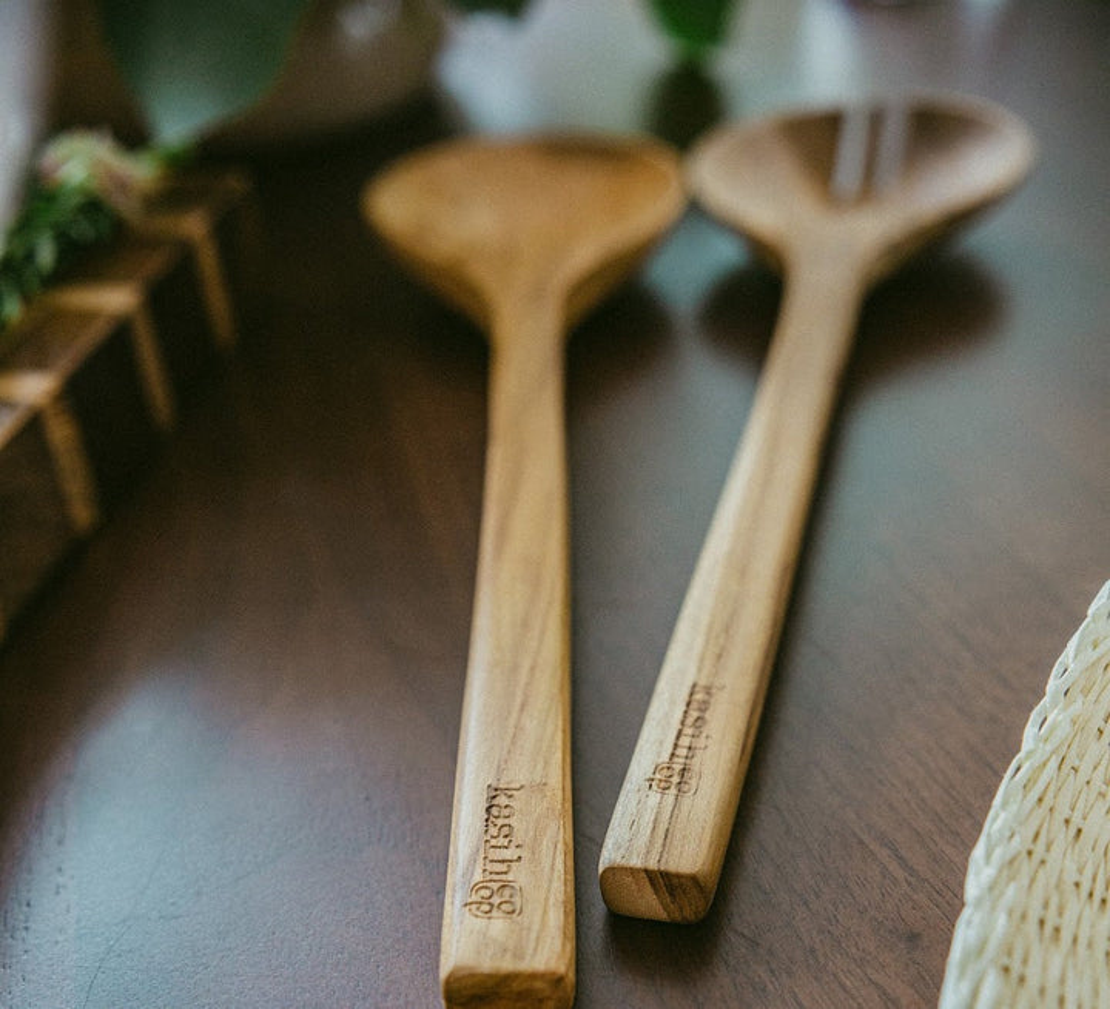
**Question:** The spot at pixel (1012, 288) from the slotted spoon head at (861, 174), distance (centimeters)?
**Answer:** Looks like 5.2cm.

**Question:** Could you estimate how far the spot at pixel (1049, 449) is from the camera (centimeters)?
**Answer:** Roughly 38.7cm from the viewpoint.

**Question:** what depth is the wooden salad spoon at (773, 475) at
I need it in centimeters.
**Answer:** The wooden salad spoon at (773, 475) sits about 35.9cm away.

**Question:** Report the depth value at the slotted spoon head at (861, 174). I need it in centimeters.
**Answer:** Roughly 47.3cm from the viewpoint.

**Question:** Of the two, the long wooden handle at (729, 618) and the spot at pixel (1012, 288), which one is farther back?
**Answer:** The spot at pixel (1012, 288) is further.

**Question:** Need depth of the spot at pixel (558, 794) from the camera. I need it in centimeters.
**Answer:** Roughly 29.9cm.

